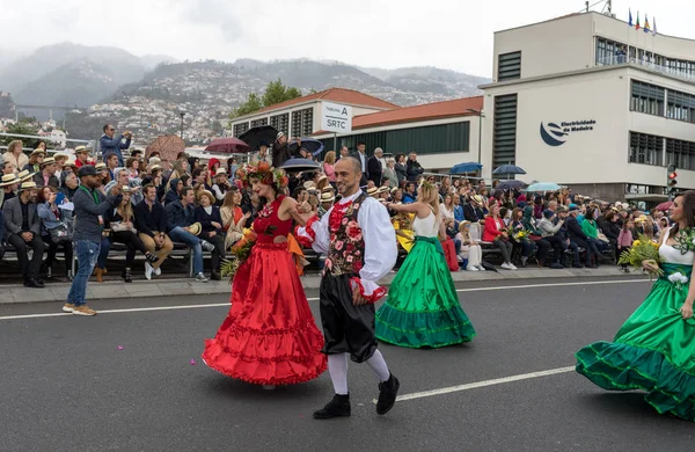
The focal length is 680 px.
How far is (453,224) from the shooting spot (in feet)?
54.4

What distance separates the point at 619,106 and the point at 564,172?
4.95m

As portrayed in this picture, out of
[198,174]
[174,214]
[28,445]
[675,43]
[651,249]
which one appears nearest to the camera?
[28,445]

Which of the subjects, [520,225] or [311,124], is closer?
[520,225]

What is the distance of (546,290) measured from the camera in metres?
14.0

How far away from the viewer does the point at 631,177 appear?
40.2 meters

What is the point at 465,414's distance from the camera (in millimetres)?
5695

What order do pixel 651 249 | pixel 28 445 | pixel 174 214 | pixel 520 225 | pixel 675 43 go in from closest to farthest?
1. pixel 28 445
2. pixel 651 249
3. pixel 174 214
4. pixel 520 225
5. pixel 675 43

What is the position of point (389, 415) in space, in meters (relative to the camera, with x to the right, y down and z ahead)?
(0.35, 1.58, 5.63)

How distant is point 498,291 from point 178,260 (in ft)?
22.5

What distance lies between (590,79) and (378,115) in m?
17.6

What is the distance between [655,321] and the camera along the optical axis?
5.92 m

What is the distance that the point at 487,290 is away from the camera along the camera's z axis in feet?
44.8

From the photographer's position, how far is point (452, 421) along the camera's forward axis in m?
5.50

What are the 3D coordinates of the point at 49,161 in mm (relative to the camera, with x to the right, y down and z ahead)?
(-5835, -1258, 13219)

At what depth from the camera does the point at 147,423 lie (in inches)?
206

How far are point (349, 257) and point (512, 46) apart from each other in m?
43.5

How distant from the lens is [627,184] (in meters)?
40.1

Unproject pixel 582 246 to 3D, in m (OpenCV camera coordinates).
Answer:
(7.07, 0.61, 20.38)

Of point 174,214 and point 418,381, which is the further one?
point 174,214

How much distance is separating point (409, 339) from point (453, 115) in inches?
1567

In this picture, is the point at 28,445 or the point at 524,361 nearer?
the point at 28,445

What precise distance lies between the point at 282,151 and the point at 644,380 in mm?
13151
